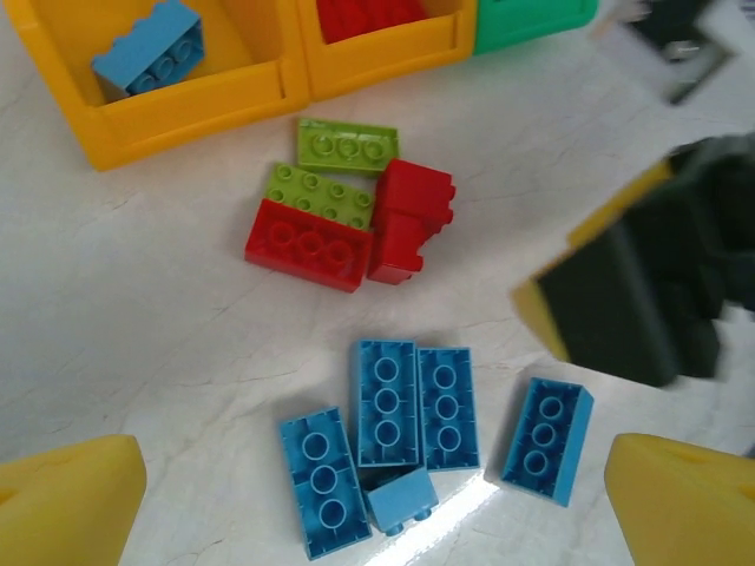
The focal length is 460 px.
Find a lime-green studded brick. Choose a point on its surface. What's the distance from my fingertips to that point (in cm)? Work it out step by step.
Where the fingertips would meet: pixel (374, 459), depth ≈ 9.3 cm
Lime-green studded brick: pixel (295, 188), depth ≈ 26.9 cm
Forward = object depth − fingertip depth = 26.9 − 9.3 = 17.6 cm
Right of the fingertips ≈ -4.4 cm
Down from the fingertips ≈ -9.1 cm
Distance = √(forward² + right² + down²) = √(17.6² + (-4.4)² + (-9.1)²) = 20.3 cm
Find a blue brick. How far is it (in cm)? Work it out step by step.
Location: (321, 465)
Edge pixels: (294, 490), (355, 475)
Span in the image = √((355 − 294)² + (490 − 475)²) = 63 px
Actual span ≈ 3.0 cm
Distance from the camera = focal length × actual span / span in the image = 460 × 3.0 / 63 = 21.9 cm
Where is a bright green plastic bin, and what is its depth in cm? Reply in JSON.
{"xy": [507, 22], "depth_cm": 30.9}
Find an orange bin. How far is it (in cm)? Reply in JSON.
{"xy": [250, 77], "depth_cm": 24.1}
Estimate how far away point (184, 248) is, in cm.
25.3
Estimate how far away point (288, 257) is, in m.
0.249
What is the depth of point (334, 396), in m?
0.254
